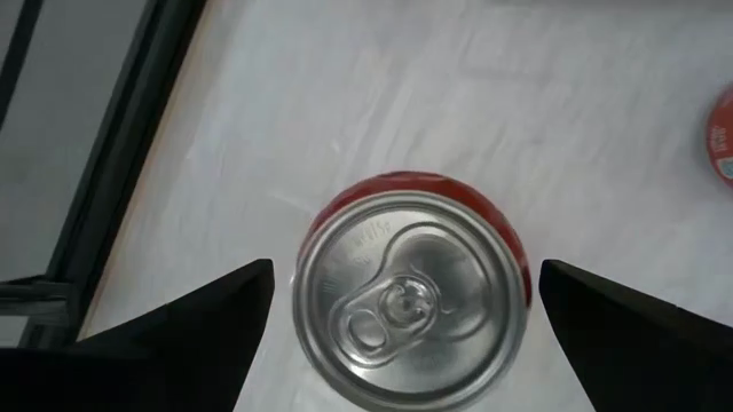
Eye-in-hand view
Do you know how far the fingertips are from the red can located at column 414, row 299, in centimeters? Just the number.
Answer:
1.2
